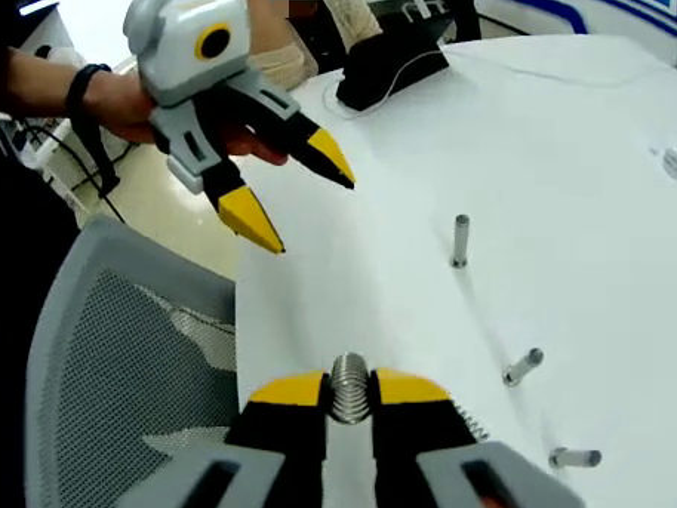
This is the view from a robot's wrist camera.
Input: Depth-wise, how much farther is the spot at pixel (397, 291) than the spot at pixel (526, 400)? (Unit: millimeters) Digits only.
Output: 84
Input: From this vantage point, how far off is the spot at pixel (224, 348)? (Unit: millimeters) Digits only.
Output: 313
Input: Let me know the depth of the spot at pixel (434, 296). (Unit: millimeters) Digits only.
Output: 257
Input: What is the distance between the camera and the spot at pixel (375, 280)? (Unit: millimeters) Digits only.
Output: 282
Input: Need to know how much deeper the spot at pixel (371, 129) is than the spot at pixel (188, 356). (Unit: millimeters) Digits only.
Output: 147
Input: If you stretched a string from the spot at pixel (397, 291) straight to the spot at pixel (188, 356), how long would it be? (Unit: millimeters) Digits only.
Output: 213
